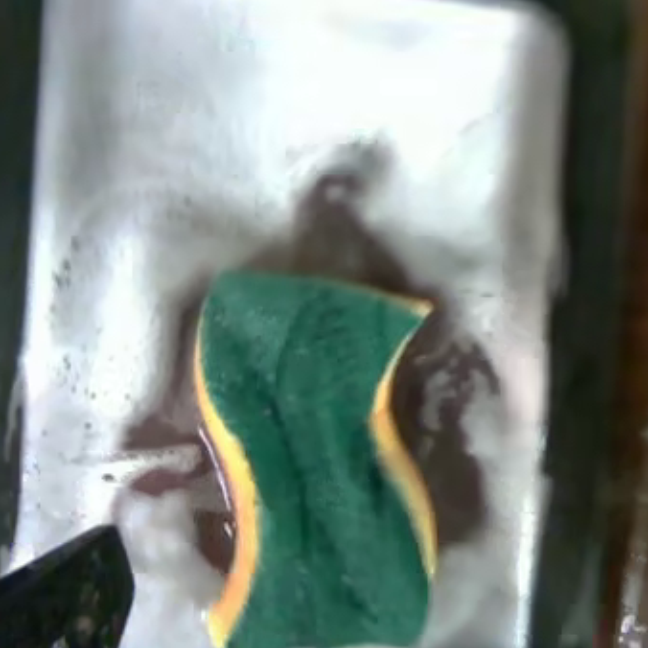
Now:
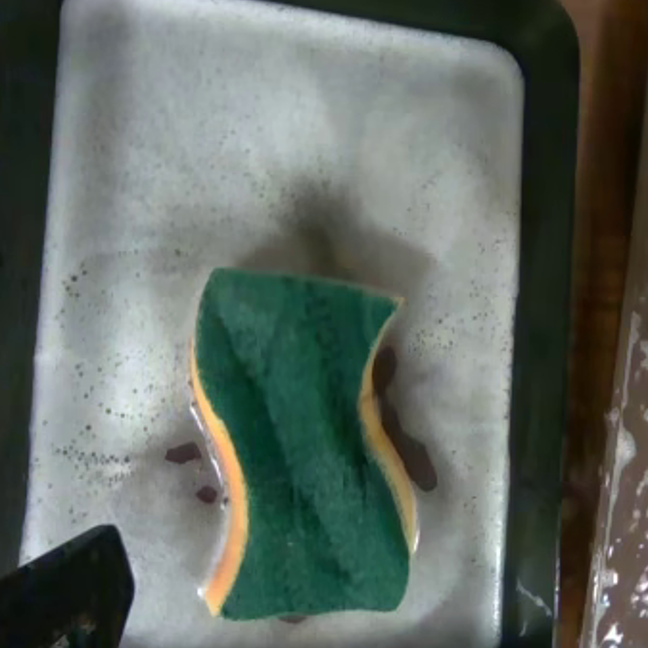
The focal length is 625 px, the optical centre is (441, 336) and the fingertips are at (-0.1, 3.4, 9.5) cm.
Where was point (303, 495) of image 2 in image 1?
[317, 520]
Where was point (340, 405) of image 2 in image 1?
[355, 423]
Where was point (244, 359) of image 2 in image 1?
[253, 371]
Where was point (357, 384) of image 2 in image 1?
[372, 400]
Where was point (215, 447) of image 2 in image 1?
[222, 465]
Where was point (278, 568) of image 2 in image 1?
[290, 599]
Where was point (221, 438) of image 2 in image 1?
[229, 454]
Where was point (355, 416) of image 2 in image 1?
[370, 435]
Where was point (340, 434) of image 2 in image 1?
[354, 455]
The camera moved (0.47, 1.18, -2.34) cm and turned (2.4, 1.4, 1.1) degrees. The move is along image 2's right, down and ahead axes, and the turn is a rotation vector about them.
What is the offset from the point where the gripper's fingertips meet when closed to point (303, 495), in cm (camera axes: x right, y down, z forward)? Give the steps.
Match in image 1: (317, 520)
Lens distortion: small
With the camera's turn undone = (317, 520) rotated by (-2.4, -1.4, -1.1) degrees = (303, 552)
Shift in y = 552 - 495 = 57 px
Pixels from centre = 552 - 336 = 216 px
Depth = (focal length × move down - pixels from centre × move ahead) / shift = (625 × 1.18 - 216 × (-2.34)) / 57 = (737.5 - (-505.44)) / 57 = 1242.94 / 57 = 21.8 cm
Right of the camera = (x - centre x) × depth / focal length = (303 - 441) × 21.8 / 625 = -4.8 cm
Down from the camera = (y - centre y) × depth / focal length = (495 - 336) × 21.8 / 625 = 5.5 cm
Offset = (right, down, depth) - fingertips = (-4.8, 5.5, 21.8) - (-0.1, 3.4, 9.5) = (-4.7, 2.1, 12.3) cm
Between the fingers? no
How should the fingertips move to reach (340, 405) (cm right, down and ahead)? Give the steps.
Match in image 1: (355, 423)
Lens distortion: small
With the camera's turn undone = (355, 423) rotated by (-2.4, -1.4, -1.1) degrees = (341, 452)
Shift in y = 452 - 405 = 47 px
Pixels from centre = 452 - 336 = 116 px
Depth = (focal length × move down - pixels from centre × move ahead) / shift = (625 × 1.18 - 116 × (-2.34)) / 47 = (737.5 - (-271.44)) / 47 = 1008.94 / 47 = 21.5 cm
Right of the camera = (x - centre x) × depth / focal length = (340 - 441) × 21.5 / 625 = -3.5 cm
Down from the camera = (y - centre y) × depth / focal length = (405 - 336) × 21.5 / 625 = 2.4 cm
Offset = (right, down, depth) - fingertips = (-3.5, 2.4, 21.5) - (-0.1, 3.4, 9.5) = (-3.4, -1.0, 12.0) cm
Between the fingers? no
